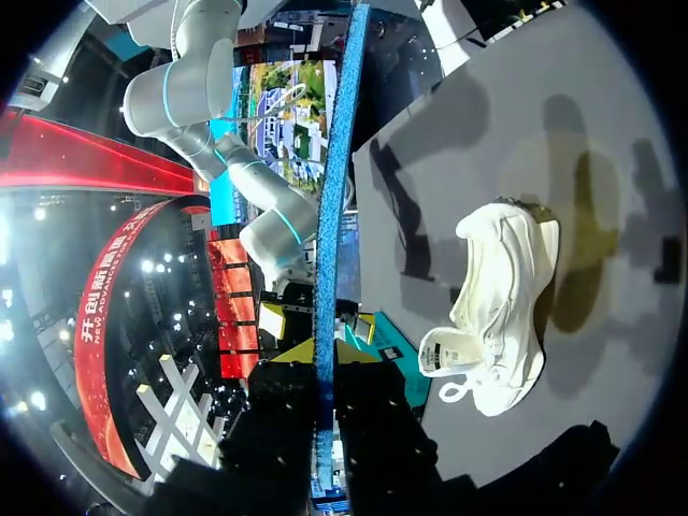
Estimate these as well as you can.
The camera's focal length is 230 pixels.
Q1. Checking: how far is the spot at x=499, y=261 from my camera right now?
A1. 0.181 m

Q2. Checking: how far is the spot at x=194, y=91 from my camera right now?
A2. 0.210 m

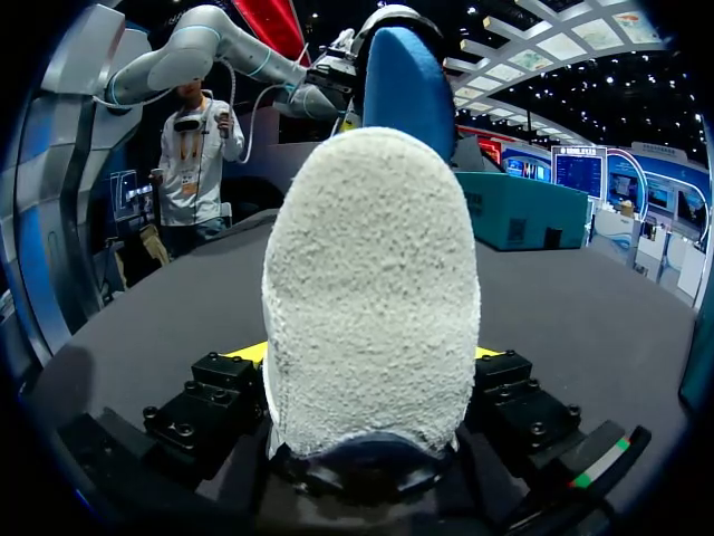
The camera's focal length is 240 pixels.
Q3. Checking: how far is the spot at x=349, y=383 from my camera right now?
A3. 0.046 m

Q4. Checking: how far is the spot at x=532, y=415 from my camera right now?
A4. 0.042 m

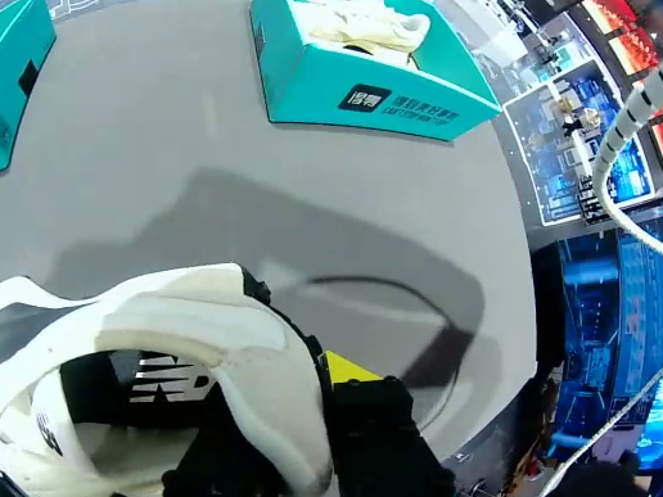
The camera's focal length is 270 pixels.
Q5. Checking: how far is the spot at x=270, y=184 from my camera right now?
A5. 0.315 m

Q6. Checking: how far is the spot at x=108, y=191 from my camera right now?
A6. 0.228 m

